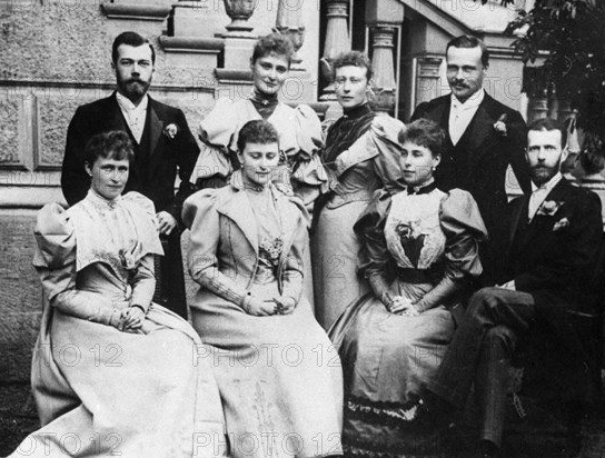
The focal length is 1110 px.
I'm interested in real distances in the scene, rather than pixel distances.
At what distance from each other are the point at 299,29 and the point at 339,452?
9.73 feet

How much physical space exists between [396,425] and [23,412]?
192cm

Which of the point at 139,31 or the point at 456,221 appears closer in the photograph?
the point at 456,221

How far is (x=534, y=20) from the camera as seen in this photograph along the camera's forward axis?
222 inches

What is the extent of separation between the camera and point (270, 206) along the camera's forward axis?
5099mm

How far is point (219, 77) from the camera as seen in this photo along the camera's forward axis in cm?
632

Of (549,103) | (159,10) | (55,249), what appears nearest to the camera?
(55,249)

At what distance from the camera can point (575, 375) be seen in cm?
498

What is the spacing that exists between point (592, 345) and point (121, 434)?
2200mm

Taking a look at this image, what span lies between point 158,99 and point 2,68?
862 mm

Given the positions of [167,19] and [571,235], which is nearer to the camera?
[571,235]

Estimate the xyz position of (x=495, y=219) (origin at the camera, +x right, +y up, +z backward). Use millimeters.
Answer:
(942, 46, -5431)

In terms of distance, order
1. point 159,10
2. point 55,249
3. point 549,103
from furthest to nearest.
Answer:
point 549,103
point 159,10
point 55,249

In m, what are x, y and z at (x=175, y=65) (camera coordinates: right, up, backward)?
(-0.72, 0.92, -6.26)

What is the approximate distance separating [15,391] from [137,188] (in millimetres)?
1517

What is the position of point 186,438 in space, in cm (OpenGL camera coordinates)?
(-49, -88, -468)

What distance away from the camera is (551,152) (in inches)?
202

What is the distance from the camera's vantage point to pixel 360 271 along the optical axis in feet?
17.6

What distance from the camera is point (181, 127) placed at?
5.52 metres

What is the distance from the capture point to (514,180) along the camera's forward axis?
7301 mm

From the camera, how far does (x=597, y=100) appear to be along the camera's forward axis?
5792mm

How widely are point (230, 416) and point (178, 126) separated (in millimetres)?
1517

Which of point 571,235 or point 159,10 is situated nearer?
point 571,235
